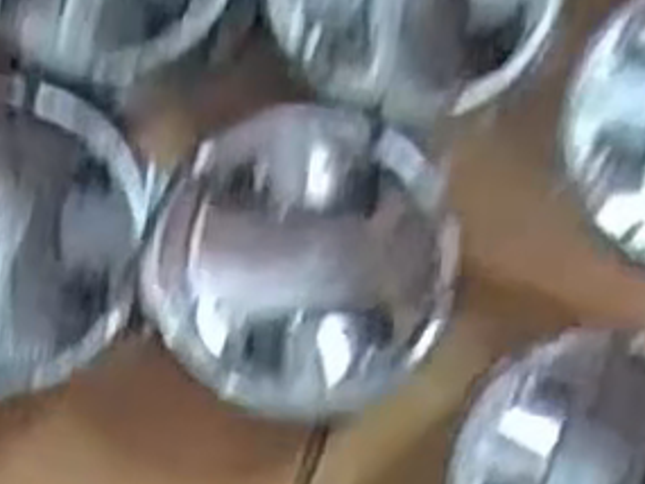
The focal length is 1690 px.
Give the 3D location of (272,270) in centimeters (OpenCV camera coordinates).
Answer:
(-1.8, 1.0, 61.2)

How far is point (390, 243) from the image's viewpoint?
61.3 cm

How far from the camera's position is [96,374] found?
0.642 meters

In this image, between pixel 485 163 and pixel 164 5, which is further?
pixel 485 163

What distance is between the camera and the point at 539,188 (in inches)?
25.26

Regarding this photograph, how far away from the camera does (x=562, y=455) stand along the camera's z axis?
600 mm

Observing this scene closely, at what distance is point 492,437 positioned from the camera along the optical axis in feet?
1.818

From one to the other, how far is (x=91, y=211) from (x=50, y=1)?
0.085m

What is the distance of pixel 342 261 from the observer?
615 mm

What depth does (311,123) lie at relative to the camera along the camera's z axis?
1.847ft

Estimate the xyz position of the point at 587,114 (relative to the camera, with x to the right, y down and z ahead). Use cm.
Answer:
(8.7, -4.2, 55.3)

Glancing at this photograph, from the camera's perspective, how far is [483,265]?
0.631m

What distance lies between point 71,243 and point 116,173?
2.9 cm

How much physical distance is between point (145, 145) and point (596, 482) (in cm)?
21.7

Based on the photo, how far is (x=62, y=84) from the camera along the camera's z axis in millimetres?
563

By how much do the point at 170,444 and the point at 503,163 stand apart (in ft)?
0.543

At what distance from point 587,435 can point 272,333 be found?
0.394ft

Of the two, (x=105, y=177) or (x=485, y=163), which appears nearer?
(x=105, y=177)

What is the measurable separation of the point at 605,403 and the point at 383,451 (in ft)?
0.286

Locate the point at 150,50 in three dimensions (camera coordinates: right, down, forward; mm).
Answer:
(-59, -66, 583)
